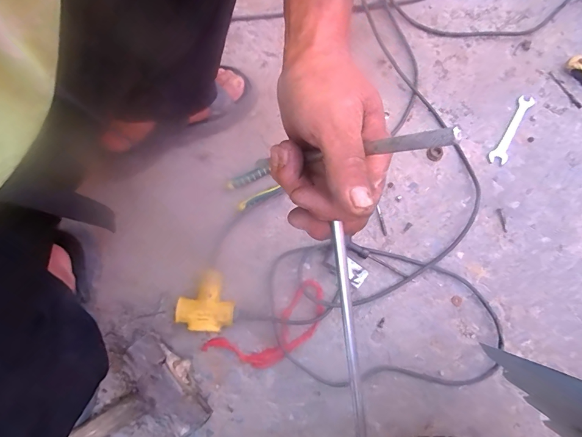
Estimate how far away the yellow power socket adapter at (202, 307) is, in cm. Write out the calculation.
Edges: (209, 269), (209, 332)
Actual span across the line of sight: about 9.3 cm
Span in pixels = 332 - 269 = 63 px
Focal length: about 360 px
Depth = focal length * actual span / span in pixels = 360 * 9.3 / 63 = 53.1 cm
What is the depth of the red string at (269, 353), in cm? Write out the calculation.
Edges: (202, 350), (316, 280)
Actual span across the line of sight: about 19.7 cm
Span in pixels = sqrt((316 - 202)^2 + (350 - 280)^2) = 134 px
Depth = focal length * actual span / span in pixels = 360 * 19.7 / 134 = 52.9 cm
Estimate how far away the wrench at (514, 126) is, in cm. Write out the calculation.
Edges: (525, 96), (491, 163)
Actual span across the line of sight: about 12.9 cm
Span in pixels = sqrt((525 - 491)^2 + (163 - 96)^2) = 75 px
Depth = focal length * actual span / span in pixels = 360 * 12.9 / 75 = 61.9 cm
